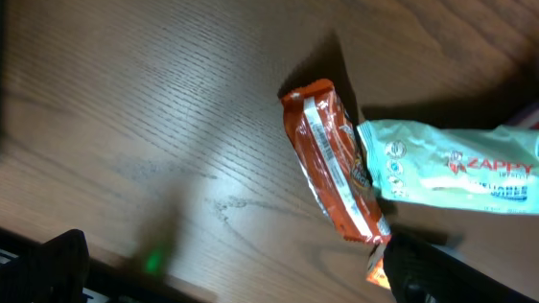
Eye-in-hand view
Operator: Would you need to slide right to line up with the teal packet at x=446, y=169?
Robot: Yes.
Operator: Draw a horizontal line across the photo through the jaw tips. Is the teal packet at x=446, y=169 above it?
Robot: Yes.
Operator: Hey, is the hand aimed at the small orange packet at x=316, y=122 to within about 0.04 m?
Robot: No.
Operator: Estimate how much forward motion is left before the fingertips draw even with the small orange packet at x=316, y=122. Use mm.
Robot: 143 mm forward.
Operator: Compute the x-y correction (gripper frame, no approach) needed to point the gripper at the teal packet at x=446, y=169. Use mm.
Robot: Move 151 mm right and 44 mm down.
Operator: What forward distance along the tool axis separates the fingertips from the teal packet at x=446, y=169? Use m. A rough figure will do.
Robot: About 0.12 m, forward only.
